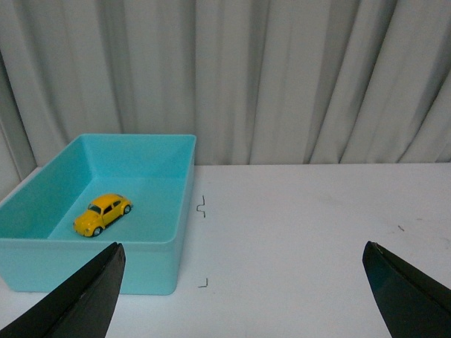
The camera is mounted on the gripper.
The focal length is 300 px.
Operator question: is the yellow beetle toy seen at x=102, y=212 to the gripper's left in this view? Yep.
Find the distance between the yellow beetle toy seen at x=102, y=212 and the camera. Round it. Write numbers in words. Forty-seven centimetres.
